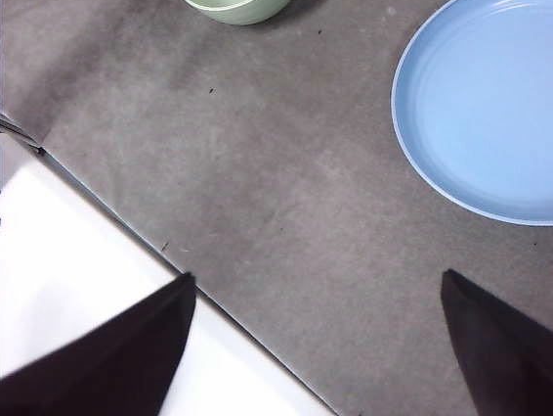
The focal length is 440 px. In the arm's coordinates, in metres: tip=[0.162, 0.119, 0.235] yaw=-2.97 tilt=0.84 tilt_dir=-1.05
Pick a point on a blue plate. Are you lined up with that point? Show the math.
Blue plate: pixel (507, 97)
Going straight down, the gripper lands at: (426, 335)
Gap right in the picture ≈ 0.078 m
Gap up in the picture ≈ 0.172 m
Picture right, in the arm's axes = (cos(yaw), sin(yaw)) = (cos(-2.97), sin(-2.97)) = (-0.985, -0.171)
Picture up, in the arm's axes = (-sin(yaw), cos(yaw)) = (0.171, -0.985)
Move = gap right × picture right + gap up × picture up = 0.078 × (-0.985, -0.171) + 0.172 × (0.171, -0.985) = (-0.047, -0.183) m
Target = tip + move = (0.162, 0.119) + (-0.047, -0.183) = (0.115, -0.064) m
Length of the move = √((-0.047)² + (-0.183)²) = 0.189 m
Lined up (within 0.02 m)? 0.189 ≥ 0.02, so no
